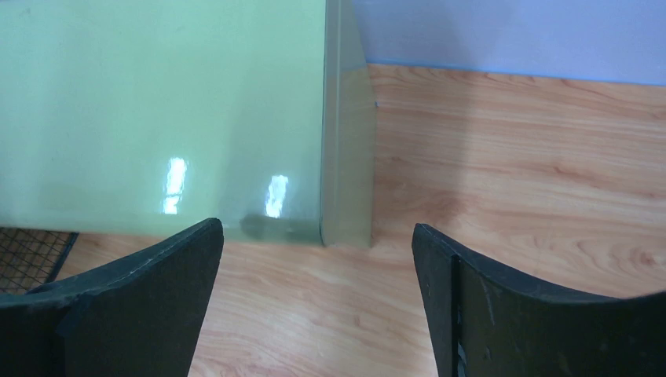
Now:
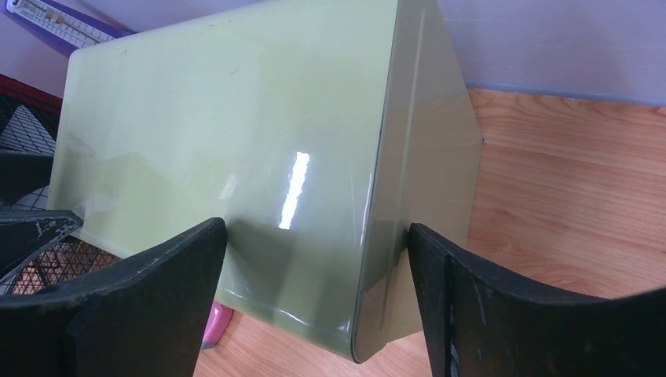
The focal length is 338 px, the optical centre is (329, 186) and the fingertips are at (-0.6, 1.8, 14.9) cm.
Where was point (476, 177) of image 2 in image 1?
[374, 134]
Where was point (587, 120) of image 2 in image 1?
[446, 84]
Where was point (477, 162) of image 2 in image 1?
[374, 122]
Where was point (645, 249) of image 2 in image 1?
[491, 170]
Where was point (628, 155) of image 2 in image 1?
[473, 108]
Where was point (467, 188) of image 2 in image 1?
[369, 143]
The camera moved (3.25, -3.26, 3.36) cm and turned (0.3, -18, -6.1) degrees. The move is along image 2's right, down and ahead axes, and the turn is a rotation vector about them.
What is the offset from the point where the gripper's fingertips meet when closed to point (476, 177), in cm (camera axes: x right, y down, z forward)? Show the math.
In image 1: (374, 134)
Lens distortion: small
Corrected for the turn = (374, 134) rotated by (-0.3, 18, 6.1) degrees = (497, 142)
Parallax in y = 142 - 177 = -35 px
Pixels from centre = 142 - 186 = -44 px
Depth = (focal length × move down - pixels from centre × move ahead) / parallax = (338 × (-3.26) - (-44) × 3.36) / (-35) = (-1101.88 - (-147.84)) / (-35) = -954.04 / (-35) = 27.3 cm
Right of the camera = (x - centre x) × depth / focal length = (476 - 329) × 27.3 / 338 = 11.9 cm
Down from the camera = (y - centre y) × depth / focal length = (177 - 186) × 27.3 / 338 = -0.7 cm
From the fingertips = (right, down, depth) - fingertips = (11.9, -0.7, 27.3) - (-0.6, 1.8, 14.9) = (12.5, -2.5, 12.4) cm
If I closed now, would that point be between the fingertips? no
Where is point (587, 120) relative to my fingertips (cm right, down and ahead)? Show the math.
In image 1: (446, 84)
Lens distortion: small
Corrected for the turn = (446, 84) rotated by (-0.3, 18, 6.1) degrees = (597, 89)
Parallax in y = 89 - 120 = -31 px
Pixels from centre = 89 - 186 = -97 px
Depth = (focal length × move down - pixels from centre × move ahead) / parallax = (338 × (-3.26) - (-97) × 3.36) / (-31) = (-1101.88 - (-325.92)) / (-31) = -775.96 / (-31) = 25.0 cm
Right of the camera ≈ 19.4 cm
Down from the camera ≈ -4.9 cm
From the fingertips = (right, down, depth) - fingertips = (19.4, -4.9, 25.0) - (-0.6, 1.8, 14.9) = (20.0, -6.7, 10.1) cm
If I closed now, would that point be between the fingertips? no
